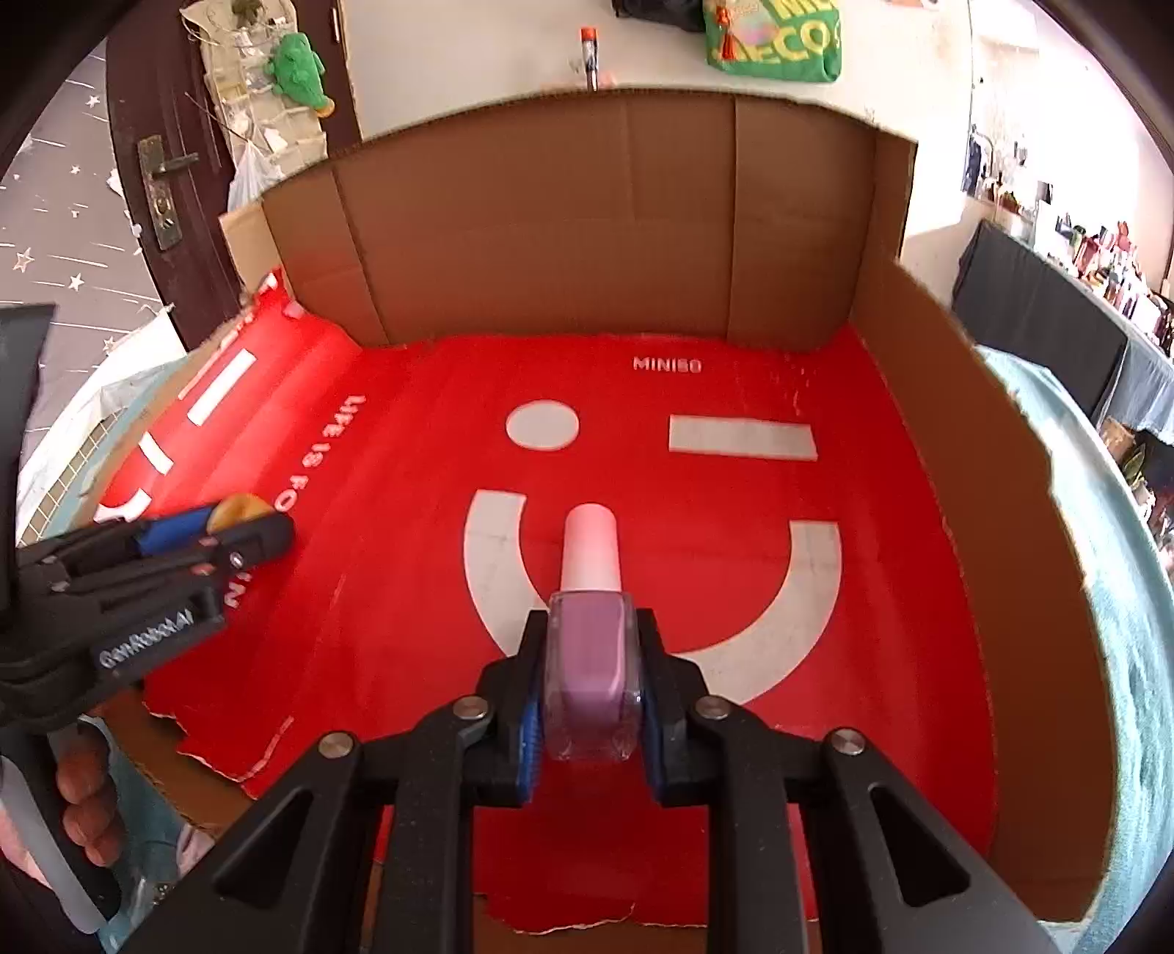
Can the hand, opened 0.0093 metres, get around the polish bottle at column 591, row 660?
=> no
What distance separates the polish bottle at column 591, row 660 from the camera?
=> around 89 millimetres
